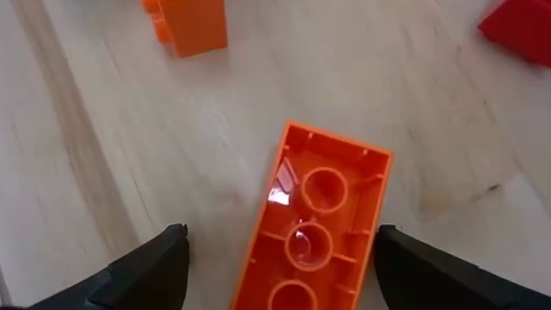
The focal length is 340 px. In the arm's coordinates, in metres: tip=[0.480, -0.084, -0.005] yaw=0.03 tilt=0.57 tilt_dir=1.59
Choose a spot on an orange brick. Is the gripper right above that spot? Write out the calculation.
Orange brick: pixel (306, 245)
Spot straight below the gripper: (283, 239)
Error right in the picture ≈ 0.005 m
Error up in the picture ≈ -0.003 m
Picture right, in the arm's axes = (cos(yaw), sin(yaw)) = (cos(0.03), sin(0.03)) = (1.000, 0.030)
Picture up, in the arm's axes = (-sin(yaw), cos(yaw)) = (-0.030, 1.000)
Move = error right × picture right + error up × picture up = 0.005 × (1.000, 0.030) + (-0.003) × (-0.030, 1.000) = (0.005, -0.003) m
Goal = tip + move = (0.480, -0.084) + (0.005, -0.003) = (0.485, -0.087) m
Distance to move = √(0.005² + (-0.003)²) = 0.006 m
Lined up (within 0.02 m)? 0.006 < 0.02, so yes
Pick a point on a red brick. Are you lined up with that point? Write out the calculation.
Red brick: pixel (536, 25)
Spot straight below the gripper: (283, 239)
Error right in the picture ≈ 0.082 m
Error up in the picture ≈ 0.068 m
Picture right, in the arm's axes = (cos(yaw), sin(yaw)) = (cos(0.03), sin(0.03)) = (1.000, 0.030)
Picture up, in the arm's axes = (-sin(yaw), cos(yaw)) = (-0.030, 1.000)
Move = error right × picture right + error up × picture up = 0.082 × (1.000, 0.030) + 0.068 × (-0.030, 1.000) = (0.080, 0.070) m
Goal = tip + move = (0.480, -0.084) + (0.080, 0.070) = (0.560, -0.014) m
Distance to move = √(0.080² + 0.070²) = 0.106 m
Lined up (within 0.02 m)? 0.106 ≥ 0.02, so no
